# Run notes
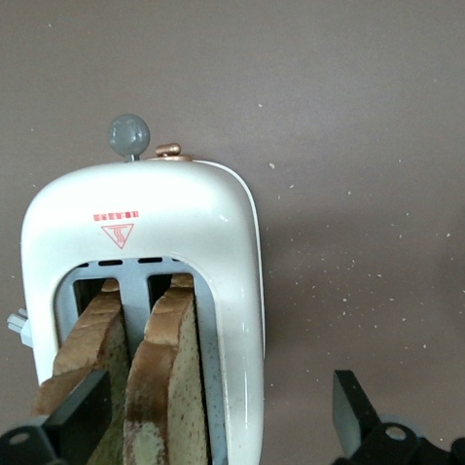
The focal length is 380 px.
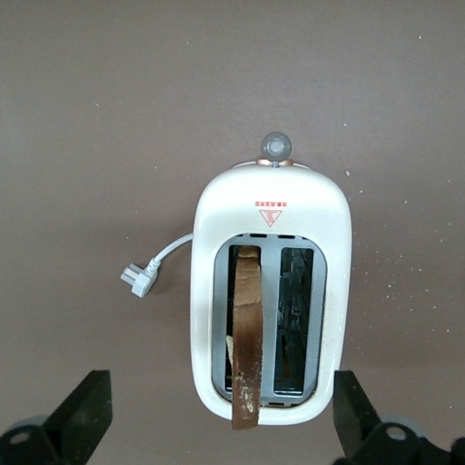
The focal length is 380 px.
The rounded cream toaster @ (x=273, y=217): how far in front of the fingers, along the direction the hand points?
approximately 12.8 centimeters

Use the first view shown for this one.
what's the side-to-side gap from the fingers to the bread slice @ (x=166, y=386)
left by 2.2 centimeters

